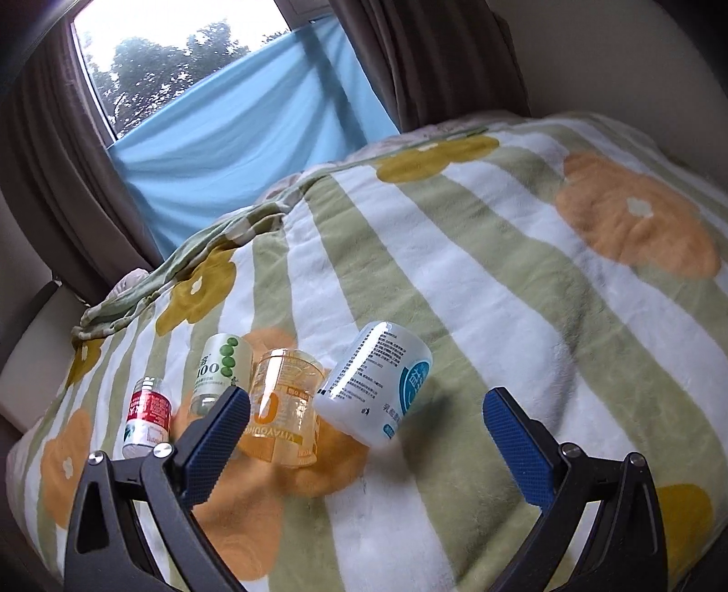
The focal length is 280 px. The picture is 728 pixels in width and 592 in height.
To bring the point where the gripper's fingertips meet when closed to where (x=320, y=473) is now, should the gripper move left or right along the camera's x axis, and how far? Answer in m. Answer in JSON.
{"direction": "left", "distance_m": 0.035}

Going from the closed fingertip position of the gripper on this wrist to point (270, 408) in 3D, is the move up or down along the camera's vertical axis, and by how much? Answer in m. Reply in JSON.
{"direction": "down", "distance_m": 0.031}

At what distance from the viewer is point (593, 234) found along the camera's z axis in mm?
231

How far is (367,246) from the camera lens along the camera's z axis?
372 mm

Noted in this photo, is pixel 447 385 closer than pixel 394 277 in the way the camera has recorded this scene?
Yes

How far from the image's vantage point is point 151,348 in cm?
44.5

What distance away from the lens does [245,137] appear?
2.768ft

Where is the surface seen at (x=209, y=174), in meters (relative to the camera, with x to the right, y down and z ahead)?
(-0.607, -0.538, 0.879)

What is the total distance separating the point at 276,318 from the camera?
0.358 meters

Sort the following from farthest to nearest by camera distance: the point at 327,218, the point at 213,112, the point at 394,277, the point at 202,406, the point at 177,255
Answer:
the point at 213,112 > the point at 177,255 > the point at 327,218 > the point at 394,277 > the point at 202,406

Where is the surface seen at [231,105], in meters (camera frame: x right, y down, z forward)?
(-0.499, -0.772, 0.748)

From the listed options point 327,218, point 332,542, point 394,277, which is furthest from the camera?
point 327,218

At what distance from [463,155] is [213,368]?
0.493 m

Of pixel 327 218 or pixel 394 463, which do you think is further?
pixel 327 218

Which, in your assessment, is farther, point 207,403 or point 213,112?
point 213,112

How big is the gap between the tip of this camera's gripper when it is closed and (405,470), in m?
0.085

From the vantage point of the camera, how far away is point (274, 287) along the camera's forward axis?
408mm

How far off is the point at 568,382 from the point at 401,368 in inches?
4.98

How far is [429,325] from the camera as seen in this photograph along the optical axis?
25.3 cm

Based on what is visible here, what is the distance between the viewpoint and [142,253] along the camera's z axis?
0.840 metres

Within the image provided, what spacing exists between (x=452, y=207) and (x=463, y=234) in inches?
2.26

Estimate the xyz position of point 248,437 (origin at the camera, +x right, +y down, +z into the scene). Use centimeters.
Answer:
(-9.0, 9.7, 18.7)

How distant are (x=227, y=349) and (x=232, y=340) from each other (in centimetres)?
1.5

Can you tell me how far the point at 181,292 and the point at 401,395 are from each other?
23.16 inches

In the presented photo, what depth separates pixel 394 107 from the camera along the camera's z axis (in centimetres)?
79.1

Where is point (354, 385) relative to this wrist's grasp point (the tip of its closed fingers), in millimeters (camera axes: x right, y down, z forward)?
(-7, 9, 39)

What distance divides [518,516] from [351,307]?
0.848ft
